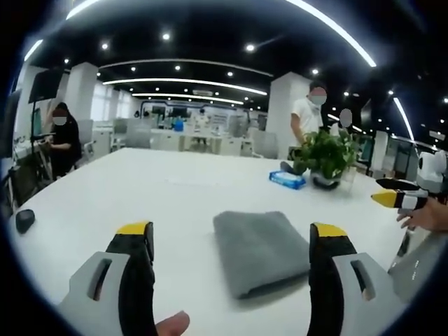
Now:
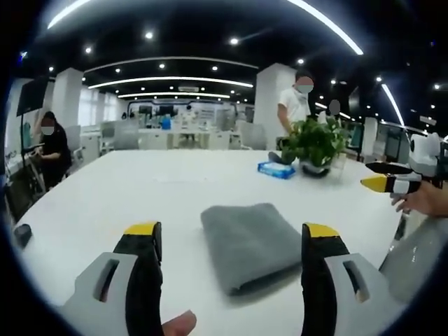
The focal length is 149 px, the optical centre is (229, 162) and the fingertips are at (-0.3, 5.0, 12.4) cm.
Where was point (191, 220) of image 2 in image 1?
[202, 223]
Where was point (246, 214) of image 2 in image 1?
[258, 221]
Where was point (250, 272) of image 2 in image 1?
[259, 278]
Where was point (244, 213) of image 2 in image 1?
[256, 220]
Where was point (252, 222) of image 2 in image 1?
[263, 229]
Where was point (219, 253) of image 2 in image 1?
[230, 258]
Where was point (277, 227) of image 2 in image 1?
[287, 236]
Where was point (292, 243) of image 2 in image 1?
[301, 251]
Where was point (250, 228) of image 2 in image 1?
[261, 235]
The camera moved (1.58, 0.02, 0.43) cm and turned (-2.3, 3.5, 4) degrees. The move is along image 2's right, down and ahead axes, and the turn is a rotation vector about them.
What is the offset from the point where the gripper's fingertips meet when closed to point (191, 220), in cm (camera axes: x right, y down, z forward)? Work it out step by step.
In image 1: (202, 223)
Lens distortion: small
Without the rotation = (202, 223) rotated by (2.3, -3.5, -4) degrees = (197, 219)
Disparity in x = 197 − 191 = 6 px, too small to triangulate
Depth ≈ 32.1 cm
Right of the camera ≈ -9.0 cm
Down from the camera ≈ 13.5 cm
Offset = (right, down, depth) − fingertips = (-9.0, 13.5, 32.1) − (-0.3, 5.0, 12.4) = (-8.7, 8.5, 19.7) cm
Is that point where the fingertips would close? no
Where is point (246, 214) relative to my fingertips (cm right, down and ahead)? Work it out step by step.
In image 1: (258, 221)
Lens distortion: small
Without the rotation = (258, 221) rotated by (2.3, -3.5, -4) degrees = (252, 212)
Disparity in x = 252 − 246 = 6 px, too small to triangulate
Depth ≈ 29.6 cm
Right of the camera ≈ 3.5 cm
Down from the camera ≈ 10.9 cm
Offset = (right, down, depth) − fingertips = (3.5, 10.9, 29.6) − (-0.3, 5.0, 12.4) = (3.8, 5.9, 17.2) cm
Is that point where the fingertips would close? no
